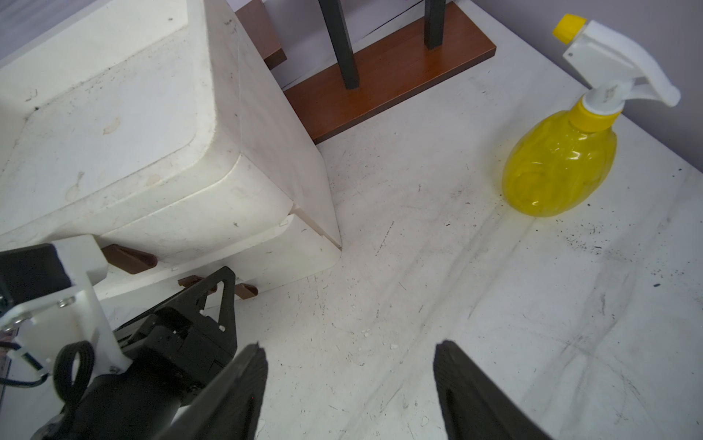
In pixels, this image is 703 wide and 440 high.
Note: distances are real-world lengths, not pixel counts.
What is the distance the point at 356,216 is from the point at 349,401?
225mm

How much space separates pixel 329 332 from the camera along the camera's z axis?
1.089 ft

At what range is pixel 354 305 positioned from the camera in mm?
336

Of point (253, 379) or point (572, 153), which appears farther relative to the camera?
point (572, 153)

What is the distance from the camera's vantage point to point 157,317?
0.589ft

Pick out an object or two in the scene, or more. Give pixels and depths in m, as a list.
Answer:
- yellow spray bottle [559, 160]: 0.239 m

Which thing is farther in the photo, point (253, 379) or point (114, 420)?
point (114, 420)

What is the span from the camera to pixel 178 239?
0.201m

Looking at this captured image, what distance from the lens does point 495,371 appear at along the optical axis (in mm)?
268

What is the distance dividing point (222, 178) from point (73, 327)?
122 mm

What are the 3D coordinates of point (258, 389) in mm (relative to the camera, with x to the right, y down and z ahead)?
(-32, 59, 89)

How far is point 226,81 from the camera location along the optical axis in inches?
7.05

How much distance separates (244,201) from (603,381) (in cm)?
37.2

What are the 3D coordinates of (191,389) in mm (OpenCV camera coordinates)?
(-112, 117, 177)

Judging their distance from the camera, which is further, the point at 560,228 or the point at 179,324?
the point at 560,228

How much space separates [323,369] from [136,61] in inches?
14.74

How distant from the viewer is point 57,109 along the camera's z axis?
0.815ft

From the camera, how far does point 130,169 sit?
0.580 feet
